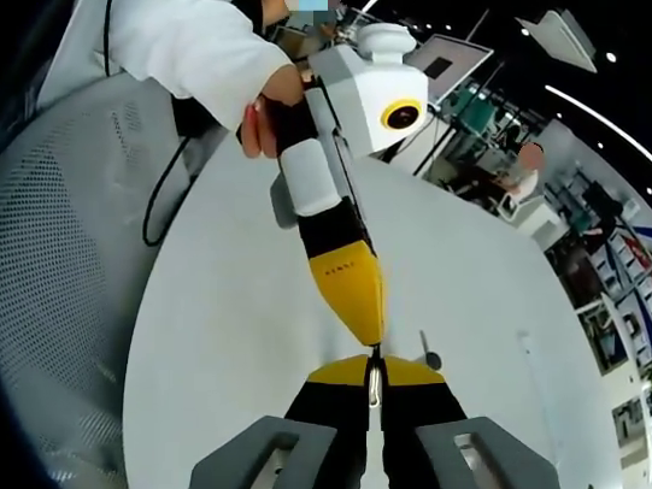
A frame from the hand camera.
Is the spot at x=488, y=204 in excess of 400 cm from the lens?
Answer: no
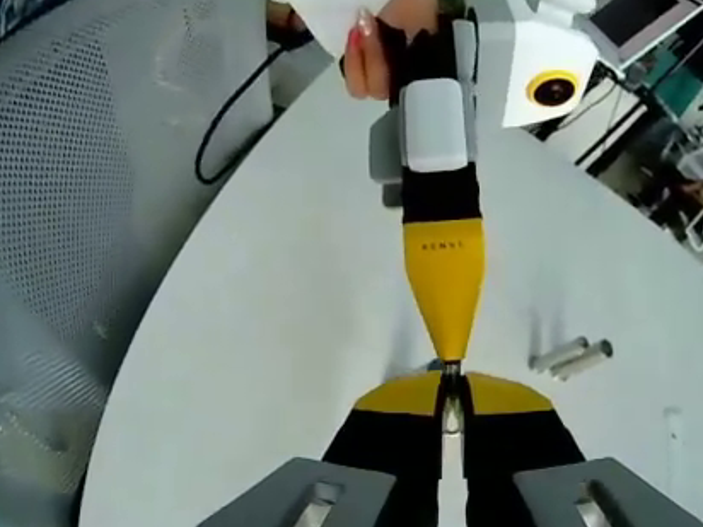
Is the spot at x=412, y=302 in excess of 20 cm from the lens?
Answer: yes
